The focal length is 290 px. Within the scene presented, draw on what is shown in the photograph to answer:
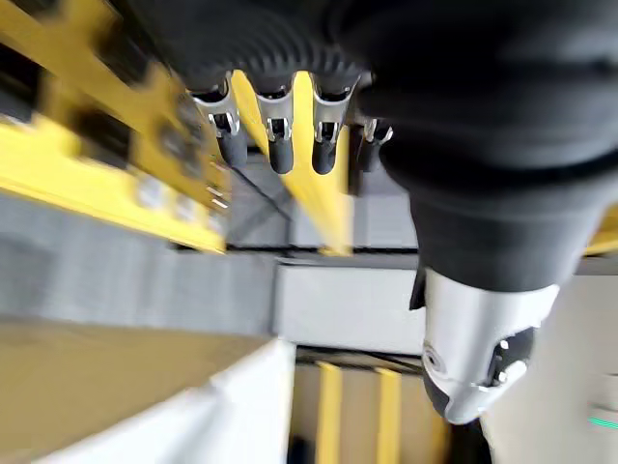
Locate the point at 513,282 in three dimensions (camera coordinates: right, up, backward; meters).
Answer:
(0.048, -0.010, -0.071)

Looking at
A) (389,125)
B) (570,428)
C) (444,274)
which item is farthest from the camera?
(570,428)

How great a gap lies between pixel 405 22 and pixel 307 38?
0.93 inches

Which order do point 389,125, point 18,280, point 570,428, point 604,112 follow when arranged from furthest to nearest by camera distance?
point 570,428 > point 18,280 > point 389,125 > point 604,112

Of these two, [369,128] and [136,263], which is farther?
[136,263]

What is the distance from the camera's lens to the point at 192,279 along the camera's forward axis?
4.145 ft

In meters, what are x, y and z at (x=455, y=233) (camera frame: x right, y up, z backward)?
(0.031, 0.002, -0.066)

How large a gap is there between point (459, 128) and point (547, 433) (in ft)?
8.877

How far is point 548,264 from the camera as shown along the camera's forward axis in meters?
0.064

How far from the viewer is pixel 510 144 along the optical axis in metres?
0.049

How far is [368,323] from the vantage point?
201.8cm

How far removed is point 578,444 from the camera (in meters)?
1.880

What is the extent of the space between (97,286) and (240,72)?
83.6 cm

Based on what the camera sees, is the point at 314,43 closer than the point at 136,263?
Yes

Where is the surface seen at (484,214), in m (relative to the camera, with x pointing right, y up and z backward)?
(0.033, 0.005, -0.057)

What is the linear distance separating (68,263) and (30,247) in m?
0.099

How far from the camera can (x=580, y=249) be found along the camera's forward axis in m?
0.066

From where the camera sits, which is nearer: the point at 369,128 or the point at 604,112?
the point at 604,112

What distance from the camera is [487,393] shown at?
13.3 cm

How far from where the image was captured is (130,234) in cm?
94.4

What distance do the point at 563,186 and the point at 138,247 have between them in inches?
44.08

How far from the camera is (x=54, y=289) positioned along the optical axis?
718mm

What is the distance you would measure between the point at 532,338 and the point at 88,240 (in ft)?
3.256
